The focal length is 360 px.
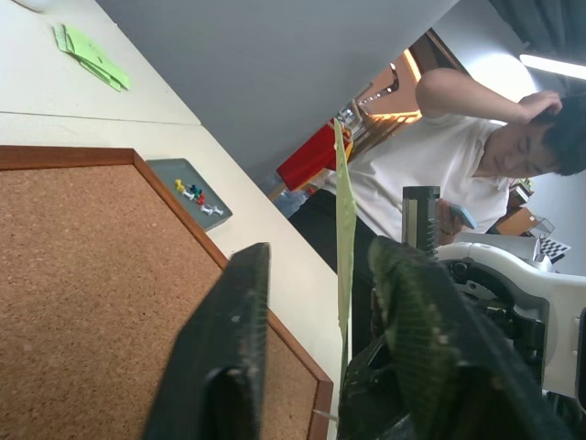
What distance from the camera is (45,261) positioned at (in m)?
0.190

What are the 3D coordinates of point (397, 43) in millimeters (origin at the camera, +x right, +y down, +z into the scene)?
(272, -463, 925)

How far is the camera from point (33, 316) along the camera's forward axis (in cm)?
16.6

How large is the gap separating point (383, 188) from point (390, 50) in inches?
14.18

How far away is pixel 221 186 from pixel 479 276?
410 millimetres

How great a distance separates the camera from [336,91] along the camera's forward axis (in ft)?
3.198

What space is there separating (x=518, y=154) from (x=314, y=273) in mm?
644

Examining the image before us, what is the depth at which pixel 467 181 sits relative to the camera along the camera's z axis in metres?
0.945

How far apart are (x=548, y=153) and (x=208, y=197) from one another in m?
0.816

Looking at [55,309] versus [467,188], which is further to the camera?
[467,188]

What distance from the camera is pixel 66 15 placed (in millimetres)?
478

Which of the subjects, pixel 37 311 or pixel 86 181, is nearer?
pixel 37 311

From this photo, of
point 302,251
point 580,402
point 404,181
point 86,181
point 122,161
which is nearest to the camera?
point 580,402

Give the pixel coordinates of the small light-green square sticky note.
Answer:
(344, 239)

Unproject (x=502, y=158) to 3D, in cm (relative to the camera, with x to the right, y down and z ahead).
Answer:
(52.8, -16.2, 90.1)

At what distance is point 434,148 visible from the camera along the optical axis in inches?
36.70

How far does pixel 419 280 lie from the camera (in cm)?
7.6

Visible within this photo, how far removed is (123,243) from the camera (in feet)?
0.812
